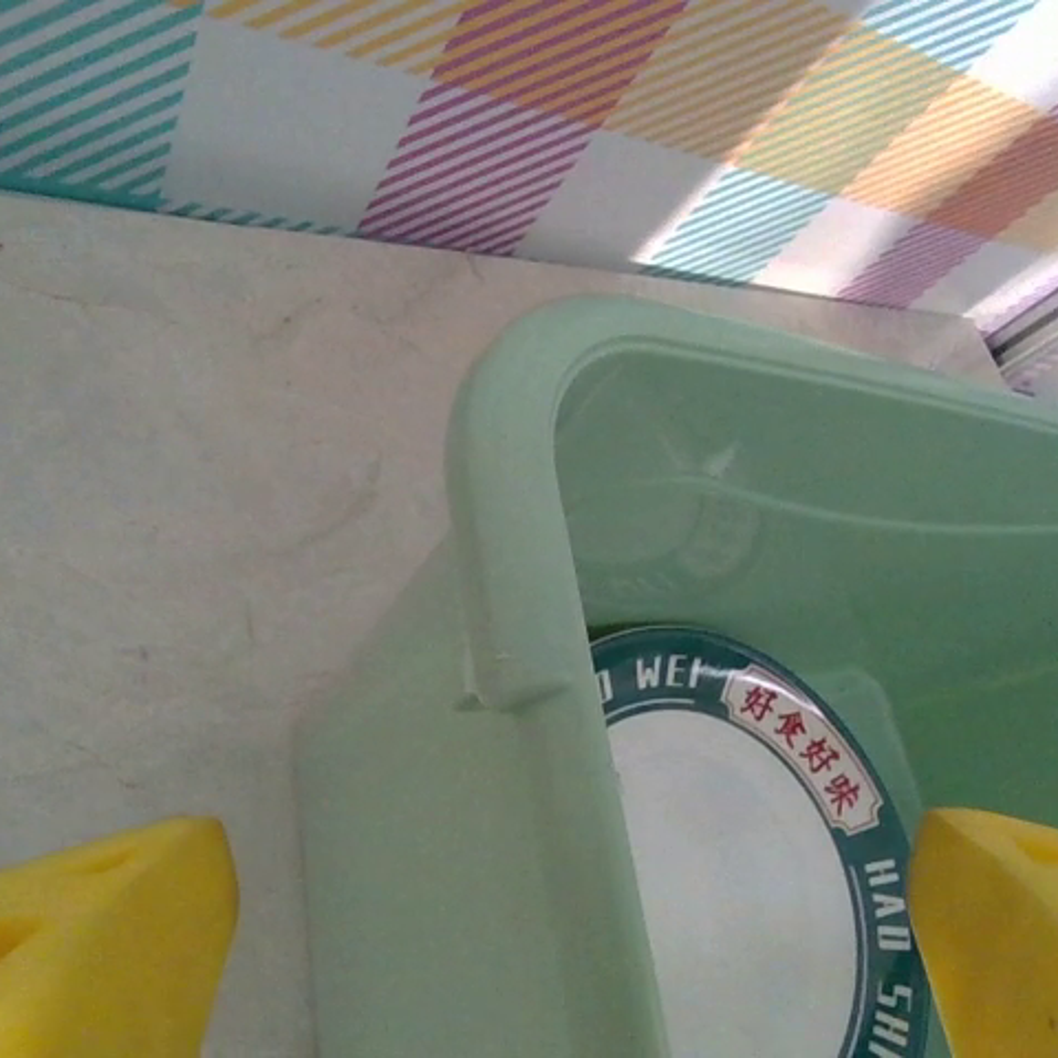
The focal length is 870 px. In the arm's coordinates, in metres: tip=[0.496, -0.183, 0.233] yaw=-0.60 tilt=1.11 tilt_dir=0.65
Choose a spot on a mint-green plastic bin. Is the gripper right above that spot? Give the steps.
Mint-green plastic bin: at (1028, 596)
Where the gripper would land: (177, 992)
Offset right in the image ≈ 0.286 m
Offset up in the image ≈ 0.150 m
Image right, in the arm's axes = (cos(yaw), sin(yaw)) = (cos(-0.60), sin(-0.60)) = (0.825, -0.565)
Image up, in the arm's axes = (-sin(yaw), cos(yaw)) = (0.565, 0.825)
Move = offset right × image right + offset up × image up = 0.286 × (0.825, -0.565) + 0.150 × (0.565, 0.825) = (0.321, -0.038) m
Goal = tip + move = (0.496, -0.183) + (0.321, -0.038) = (0.817, -0.221) m
Distance to move = √(0.321² + (-0.038)²) = 0.323 m
Lined up (within 0.02 m)? 0.323 ≥ 0.02, so no
